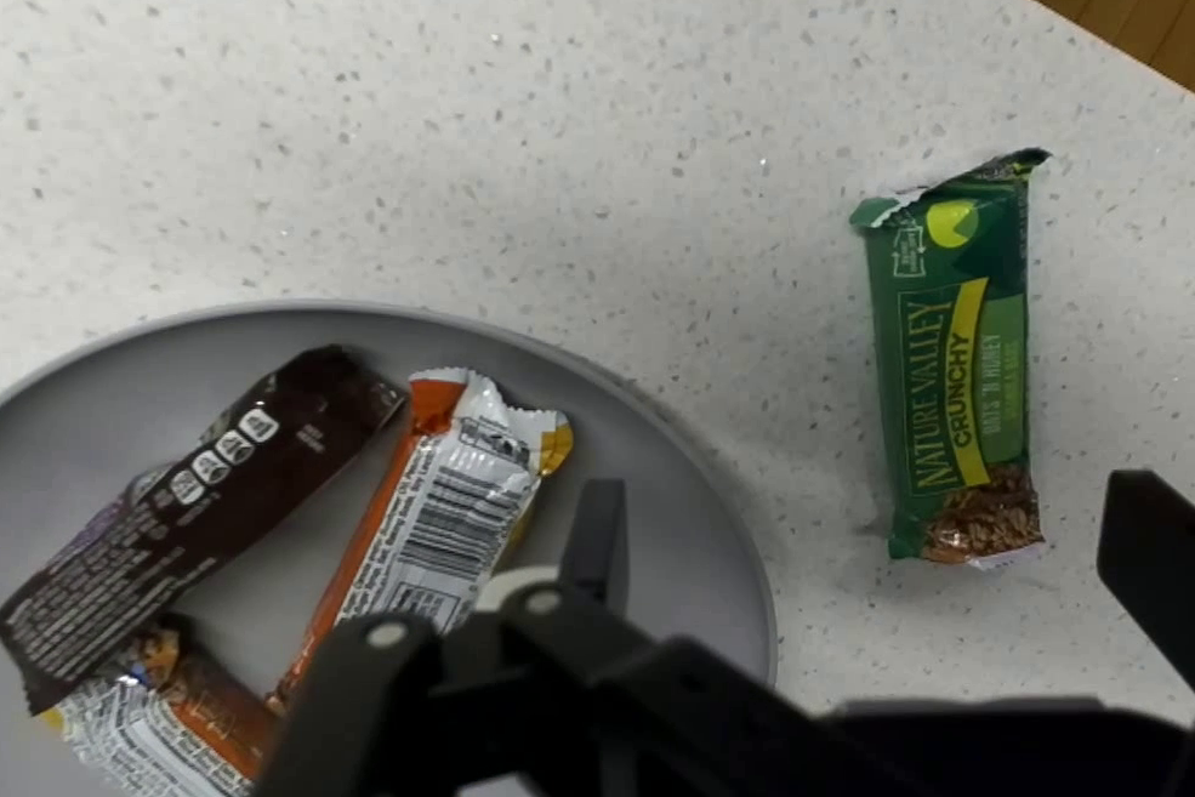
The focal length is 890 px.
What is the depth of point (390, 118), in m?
0.226
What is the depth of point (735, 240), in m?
0.252
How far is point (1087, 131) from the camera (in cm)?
25.2
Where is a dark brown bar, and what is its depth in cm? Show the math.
Location: (205, 518)
Opposite edges: (13, 659), (368, 368)
Size in the image = sqrt((368 - 13)**2 + (659 - 368)**2) = 459 px
True size ~ 12.6 cm
Distance = focal length * true size / size in the image = 890 * 12.6 / 459 = 24.4 cm
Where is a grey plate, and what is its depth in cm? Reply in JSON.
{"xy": [692, 565], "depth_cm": 28.7}
